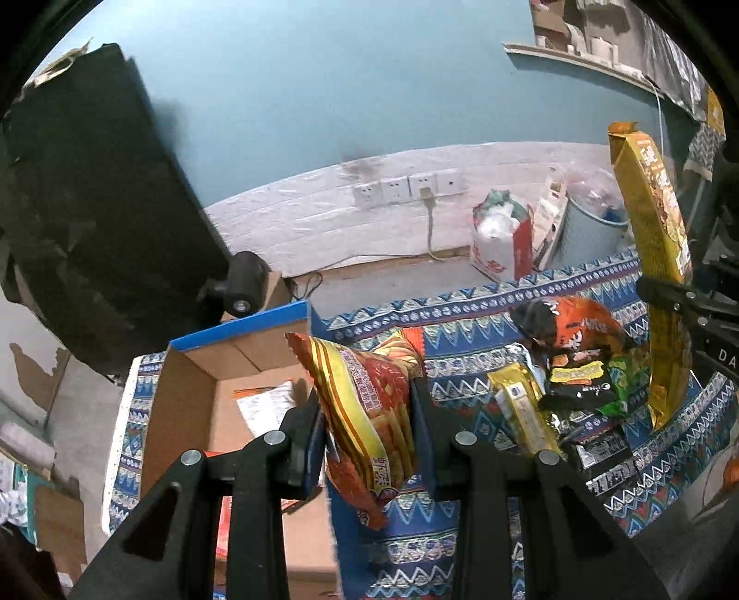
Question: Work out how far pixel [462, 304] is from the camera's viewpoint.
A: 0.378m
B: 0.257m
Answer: A

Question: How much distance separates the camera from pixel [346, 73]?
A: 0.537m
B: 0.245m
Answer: A

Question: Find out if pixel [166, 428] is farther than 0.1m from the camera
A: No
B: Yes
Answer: B

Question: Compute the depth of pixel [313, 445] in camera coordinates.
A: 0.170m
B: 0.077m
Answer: B

